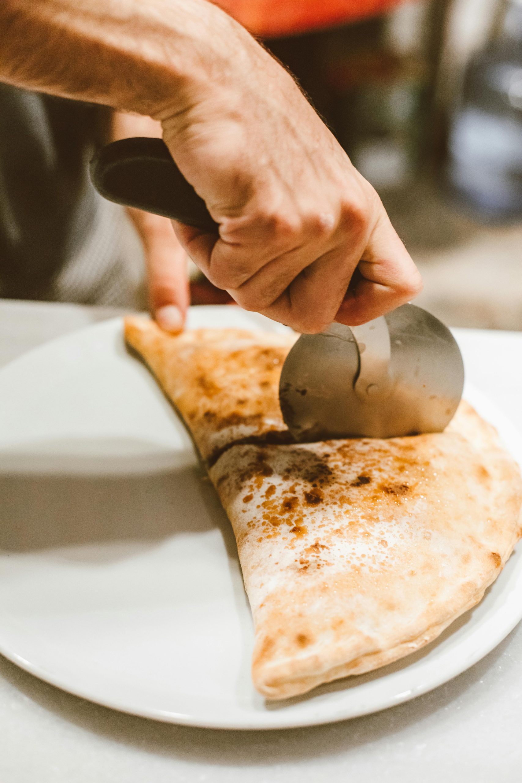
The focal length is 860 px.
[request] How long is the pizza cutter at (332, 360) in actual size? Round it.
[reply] 8 in
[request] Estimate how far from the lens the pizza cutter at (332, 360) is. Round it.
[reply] 16 in
